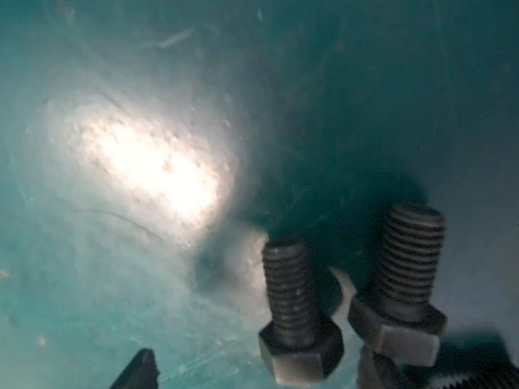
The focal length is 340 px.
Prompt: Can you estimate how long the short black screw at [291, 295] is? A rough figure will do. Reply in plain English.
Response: Around 28 millimetres long.

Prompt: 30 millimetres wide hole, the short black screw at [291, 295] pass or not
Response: yes

